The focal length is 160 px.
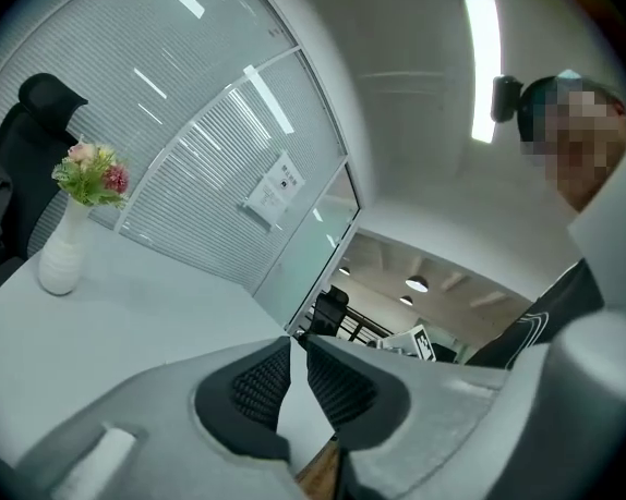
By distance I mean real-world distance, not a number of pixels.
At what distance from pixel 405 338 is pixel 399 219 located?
2.384 metres

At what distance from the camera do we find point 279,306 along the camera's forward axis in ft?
5.979

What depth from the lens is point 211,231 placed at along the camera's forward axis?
35.26 inches

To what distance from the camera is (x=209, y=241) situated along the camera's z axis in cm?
91.0

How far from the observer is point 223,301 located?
70.8 centimetres

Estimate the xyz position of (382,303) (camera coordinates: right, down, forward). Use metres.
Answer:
(2.532, 1.923, 5.592)

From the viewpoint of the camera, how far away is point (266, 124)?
2.987 feet

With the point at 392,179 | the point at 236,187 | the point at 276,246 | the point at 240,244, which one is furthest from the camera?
the point at 392,179

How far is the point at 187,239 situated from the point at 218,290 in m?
0.352

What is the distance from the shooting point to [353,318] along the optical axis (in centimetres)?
200.5

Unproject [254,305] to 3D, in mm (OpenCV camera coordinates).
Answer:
(-356, 342, 937)

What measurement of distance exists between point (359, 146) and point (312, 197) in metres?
0.945

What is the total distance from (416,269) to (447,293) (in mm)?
1724

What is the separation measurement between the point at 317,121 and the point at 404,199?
5.957ft

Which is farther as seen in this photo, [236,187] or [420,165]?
[420,165]

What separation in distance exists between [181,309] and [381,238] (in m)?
2.387

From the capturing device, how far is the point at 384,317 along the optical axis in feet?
17.583

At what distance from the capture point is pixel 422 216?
2119 mm

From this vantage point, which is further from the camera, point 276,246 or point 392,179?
point 392,179

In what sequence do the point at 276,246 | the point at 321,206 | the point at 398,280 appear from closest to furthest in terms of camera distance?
1. the point at 276,246
2. the point at 321,206
3. the point at 398,280

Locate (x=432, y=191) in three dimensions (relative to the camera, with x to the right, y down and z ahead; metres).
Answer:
(1.875, -0.933, 2.225)

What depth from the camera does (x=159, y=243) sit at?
674mm

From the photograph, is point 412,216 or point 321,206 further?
point 412,216
